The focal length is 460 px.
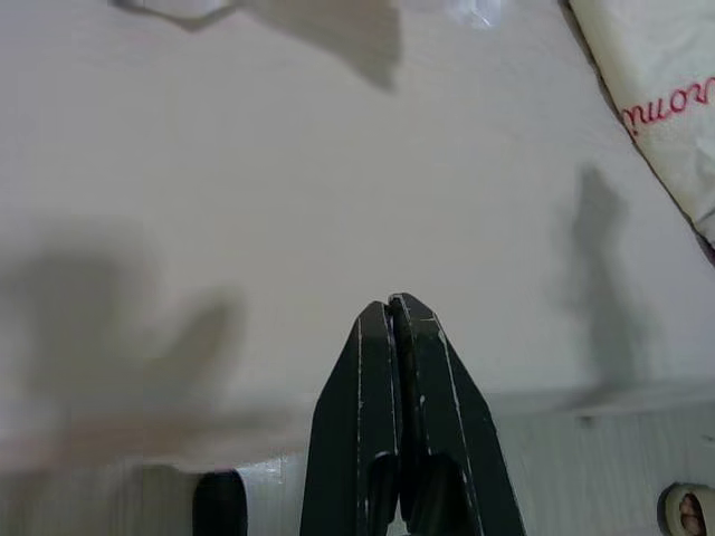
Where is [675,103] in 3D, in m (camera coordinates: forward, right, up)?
(0.487, 0.344, 0.178)

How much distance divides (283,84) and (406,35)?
13.2 cm

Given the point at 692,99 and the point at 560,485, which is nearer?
the point at 692,99

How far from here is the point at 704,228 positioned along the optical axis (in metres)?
0.47

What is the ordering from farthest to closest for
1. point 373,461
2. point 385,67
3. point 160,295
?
point 385,67 → point 160,295 → point 373,461

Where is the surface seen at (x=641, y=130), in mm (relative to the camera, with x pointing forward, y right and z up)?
(483, 306, 148)

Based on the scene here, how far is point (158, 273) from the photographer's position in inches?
10.61

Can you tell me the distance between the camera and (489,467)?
65mm

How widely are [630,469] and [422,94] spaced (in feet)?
3.12

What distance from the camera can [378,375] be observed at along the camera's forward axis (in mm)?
79

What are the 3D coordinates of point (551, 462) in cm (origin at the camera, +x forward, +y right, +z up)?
(87.5, 37.6, -38.3)

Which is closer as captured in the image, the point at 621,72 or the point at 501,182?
the point at 501,182

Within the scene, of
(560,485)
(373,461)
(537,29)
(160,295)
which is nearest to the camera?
(373,461)

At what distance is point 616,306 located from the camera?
388mm

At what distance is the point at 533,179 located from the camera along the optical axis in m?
0.40

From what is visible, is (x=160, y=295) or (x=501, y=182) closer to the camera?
(x=160, y=295)

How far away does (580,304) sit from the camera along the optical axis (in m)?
0.37

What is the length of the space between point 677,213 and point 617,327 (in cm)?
19.2

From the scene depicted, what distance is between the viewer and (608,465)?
36.54 inches

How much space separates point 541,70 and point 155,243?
1.310 feet

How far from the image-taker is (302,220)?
30.9 cm

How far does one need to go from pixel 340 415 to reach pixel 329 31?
363 mm
